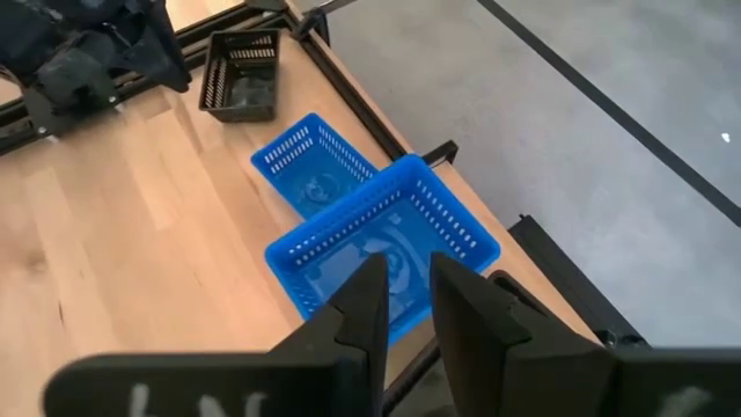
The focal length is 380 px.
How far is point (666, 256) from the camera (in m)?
1.31
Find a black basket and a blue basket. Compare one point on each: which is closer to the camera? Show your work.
Black basket: at (240, 79), depth ~ 63.6 cm
Blue basket: at (402, 218), depth ~ 34.8 cm
Depths: 34.8 < 63.6
Closer: blue basket
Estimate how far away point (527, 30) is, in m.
1.74
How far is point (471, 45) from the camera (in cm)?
170.5
